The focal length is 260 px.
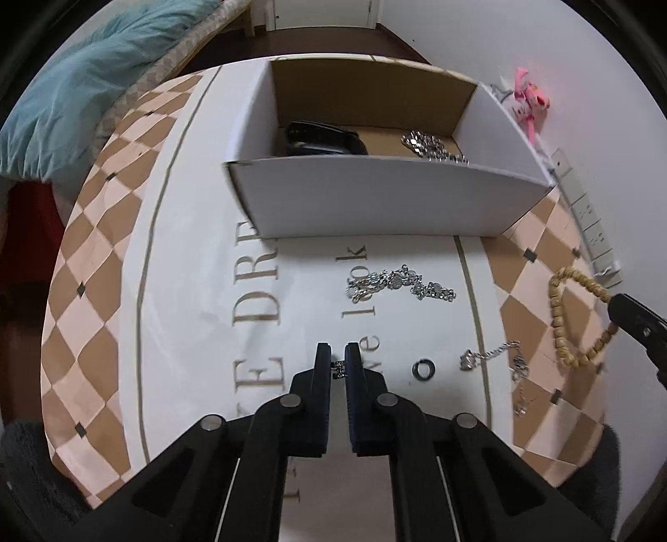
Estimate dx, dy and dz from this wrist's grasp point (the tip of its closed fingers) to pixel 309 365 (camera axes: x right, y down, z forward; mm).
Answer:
(-14, 10, 5)

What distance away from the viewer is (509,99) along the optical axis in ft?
1.681

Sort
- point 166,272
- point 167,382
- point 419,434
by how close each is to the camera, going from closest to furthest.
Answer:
point 419,434
point 167,382
point 166,272

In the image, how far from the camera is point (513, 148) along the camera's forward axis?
0.425 feet

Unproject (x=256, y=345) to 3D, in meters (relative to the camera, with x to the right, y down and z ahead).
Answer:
(-0.044, 0.035, 0.136)

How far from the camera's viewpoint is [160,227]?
6.15 inches

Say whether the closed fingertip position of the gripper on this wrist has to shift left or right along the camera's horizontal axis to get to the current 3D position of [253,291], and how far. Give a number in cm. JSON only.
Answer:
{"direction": "left", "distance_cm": 4.9}

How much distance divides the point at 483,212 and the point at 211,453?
0.579 ft

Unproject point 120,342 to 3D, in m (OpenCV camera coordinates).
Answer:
(-0.149, 0.041, 0.127)

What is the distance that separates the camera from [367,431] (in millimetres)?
69

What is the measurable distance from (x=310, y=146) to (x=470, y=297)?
0.142 m

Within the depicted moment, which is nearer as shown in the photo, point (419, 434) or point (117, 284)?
point (419, 434)

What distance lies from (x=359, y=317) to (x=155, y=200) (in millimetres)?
185

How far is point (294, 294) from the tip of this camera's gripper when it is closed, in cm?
4.1

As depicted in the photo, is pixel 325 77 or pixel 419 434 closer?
pixel 419 434

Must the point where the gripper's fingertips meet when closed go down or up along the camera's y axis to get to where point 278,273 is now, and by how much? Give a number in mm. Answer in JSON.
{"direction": "up", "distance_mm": 41}

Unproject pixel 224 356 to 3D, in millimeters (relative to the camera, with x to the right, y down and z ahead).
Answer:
(-64, 42, 132)

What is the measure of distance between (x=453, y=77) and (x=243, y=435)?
10.15 inches

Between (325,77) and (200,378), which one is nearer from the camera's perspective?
(200,378)

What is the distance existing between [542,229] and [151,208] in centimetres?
34.5

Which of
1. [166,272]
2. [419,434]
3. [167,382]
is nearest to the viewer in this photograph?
[419,434]

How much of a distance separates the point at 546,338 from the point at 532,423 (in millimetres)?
67

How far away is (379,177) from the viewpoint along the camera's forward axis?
10.7cm

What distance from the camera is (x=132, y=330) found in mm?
131

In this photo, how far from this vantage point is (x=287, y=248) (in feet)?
0.512

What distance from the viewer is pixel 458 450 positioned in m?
0.055

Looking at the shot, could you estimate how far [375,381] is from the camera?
89 mm
